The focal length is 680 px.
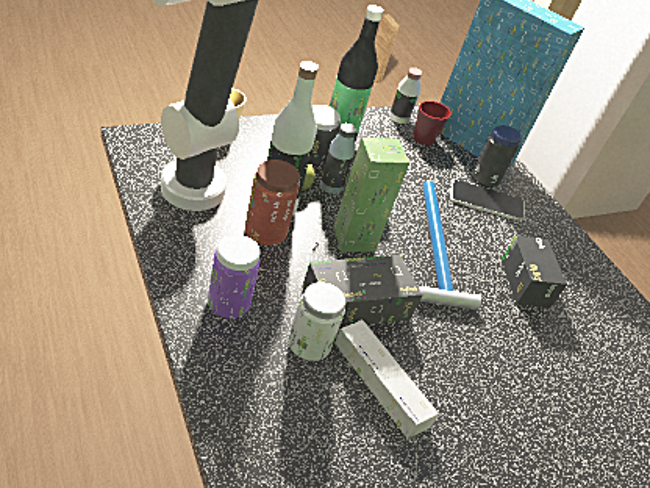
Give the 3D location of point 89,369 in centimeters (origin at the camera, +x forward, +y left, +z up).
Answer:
(190.1, 68.1, -36.3)

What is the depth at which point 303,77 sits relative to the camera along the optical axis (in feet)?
3.70

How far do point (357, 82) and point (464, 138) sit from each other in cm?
33.2

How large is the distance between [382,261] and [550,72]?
0.55 m

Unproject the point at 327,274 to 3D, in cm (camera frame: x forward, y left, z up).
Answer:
(113.2, -0.2, -4.9)

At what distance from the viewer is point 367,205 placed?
120.5cm

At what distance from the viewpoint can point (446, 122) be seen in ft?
5.11

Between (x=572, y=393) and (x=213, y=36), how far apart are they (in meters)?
0.80

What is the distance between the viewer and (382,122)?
1.62 meters

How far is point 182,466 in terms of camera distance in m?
1.76

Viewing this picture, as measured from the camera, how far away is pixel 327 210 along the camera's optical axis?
1352mm

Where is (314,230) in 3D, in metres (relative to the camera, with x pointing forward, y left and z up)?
(1.302, 0.021, 0.026)

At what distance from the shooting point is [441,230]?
1.34 m

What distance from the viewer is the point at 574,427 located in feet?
3.62

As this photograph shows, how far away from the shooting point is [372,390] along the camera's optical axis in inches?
41.70
